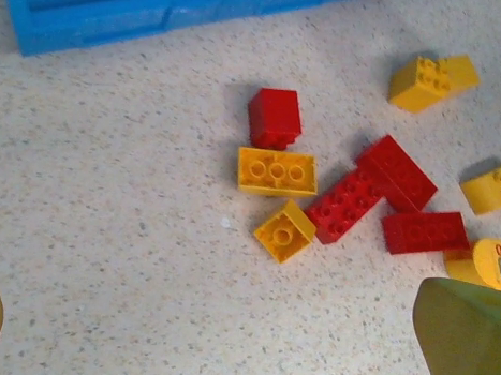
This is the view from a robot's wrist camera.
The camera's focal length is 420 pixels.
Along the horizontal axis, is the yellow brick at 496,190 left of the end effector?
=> No
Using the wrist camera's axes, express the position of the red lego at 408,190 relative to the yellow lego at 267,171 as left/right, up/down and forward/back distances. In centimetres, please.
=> right by 12.1, then down by 1.7, then forward by 2.3
